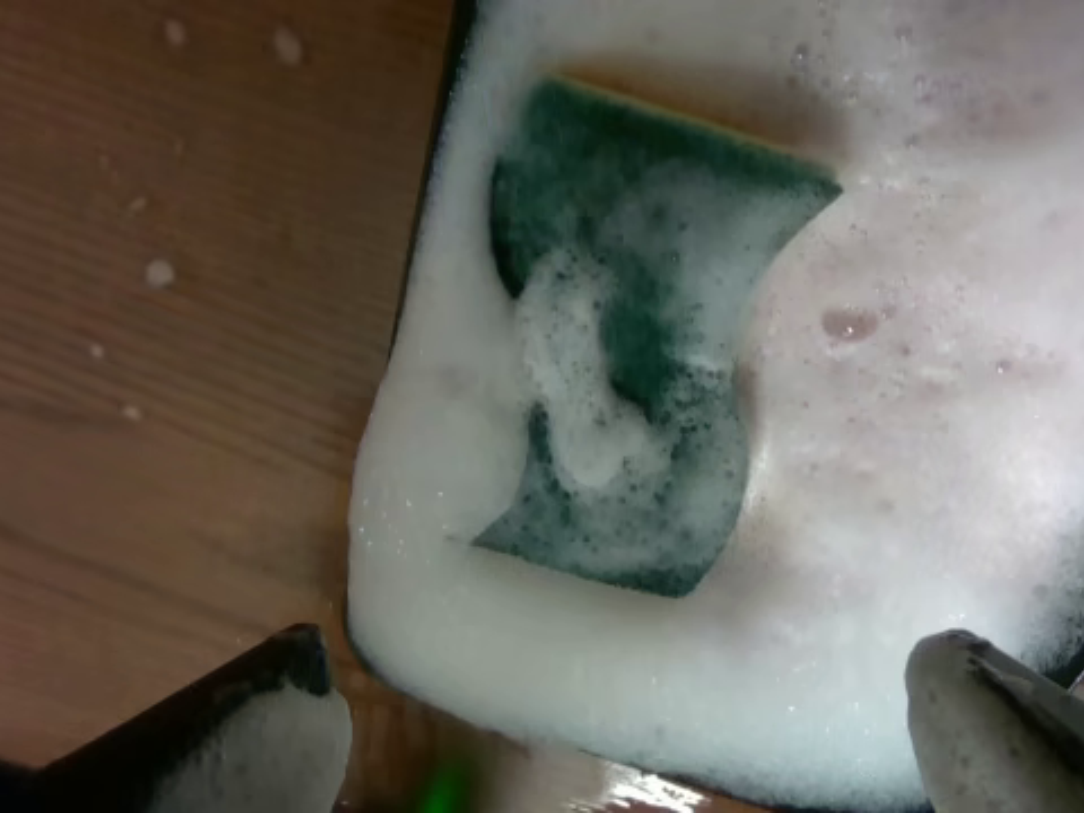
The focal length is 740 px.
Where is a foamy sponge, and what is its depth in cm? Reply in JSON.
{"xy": [651, 206], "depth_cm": 15.2}
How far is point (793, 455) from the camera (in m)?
0.173
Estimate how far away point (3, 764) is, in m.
0.324
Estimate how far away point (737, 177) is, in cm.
14.9
